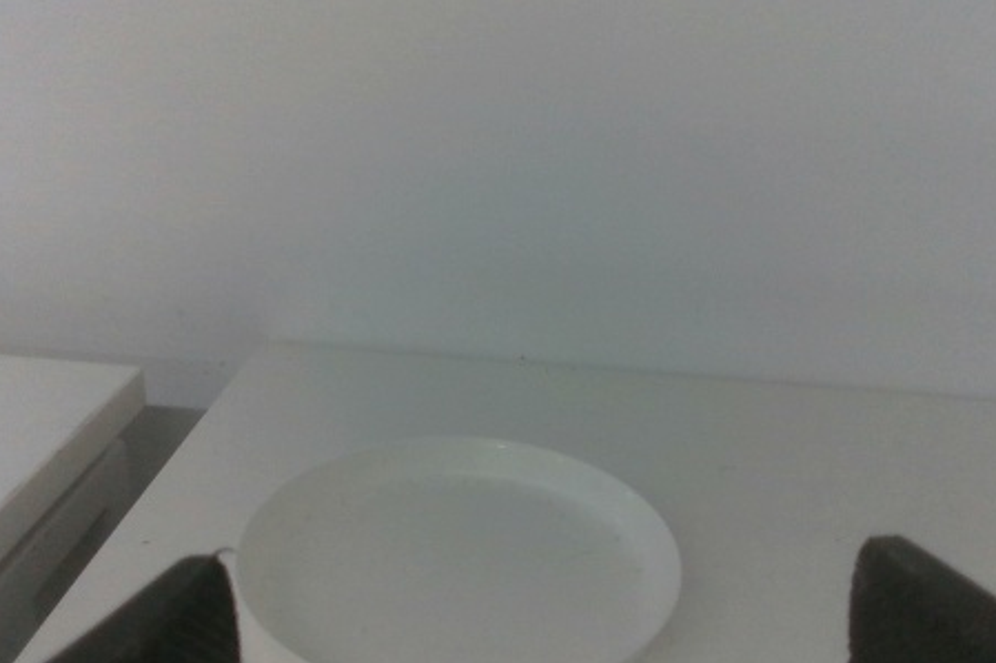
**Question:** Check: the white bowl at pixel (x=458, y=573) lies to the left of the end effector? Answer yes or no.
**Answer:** Yes

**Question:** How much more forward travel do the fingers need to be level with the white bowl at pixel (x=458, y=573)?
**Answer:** 26.9 centimeters

